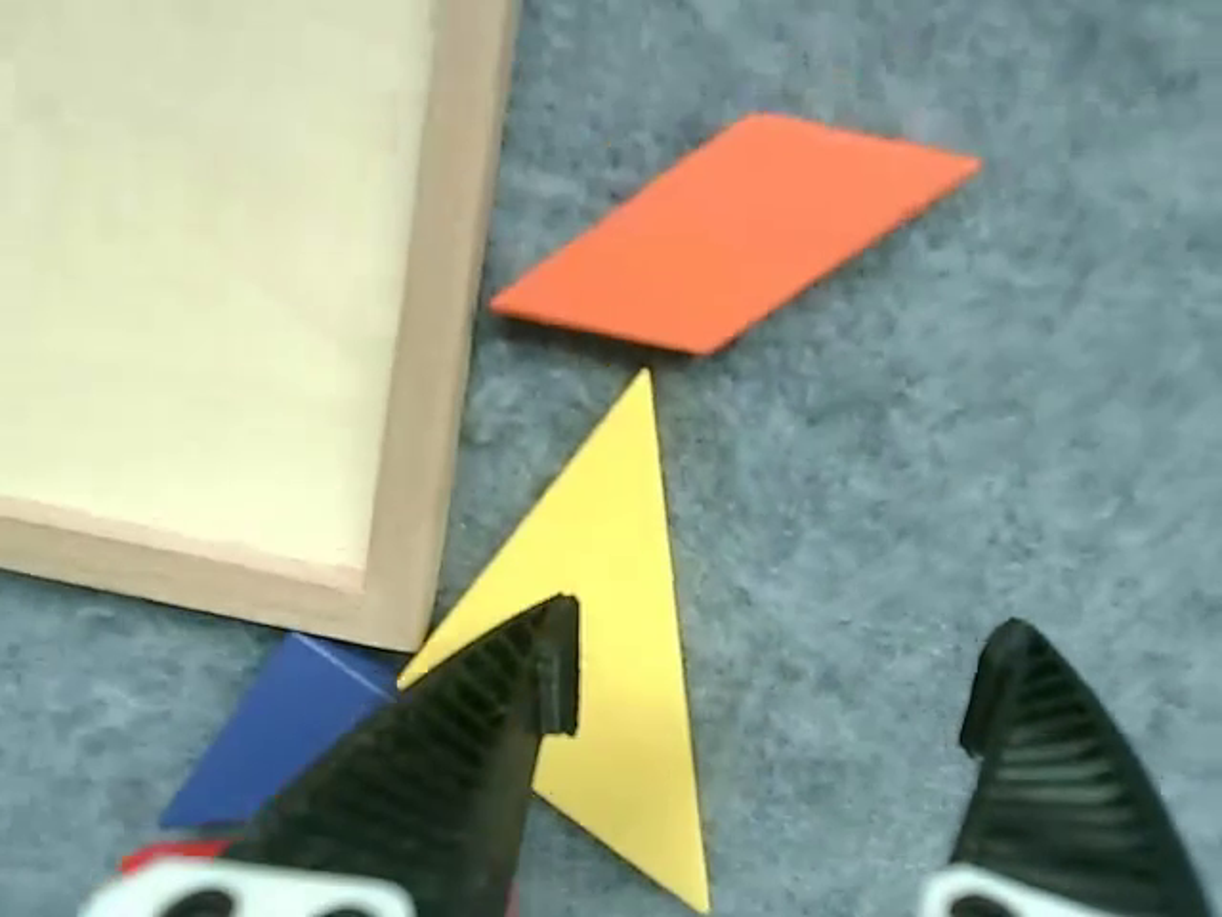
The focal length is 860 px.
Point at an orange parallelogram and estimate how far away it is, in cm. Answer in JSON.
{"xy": [736, 230], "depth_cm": 12.7}
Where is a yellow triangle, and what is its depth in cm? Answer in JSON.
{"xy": [611, 612], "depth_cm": 14.4}
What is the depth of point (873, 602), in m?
0.148
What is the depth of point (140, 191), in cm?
13.5
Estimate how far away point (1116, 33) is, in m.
0.128
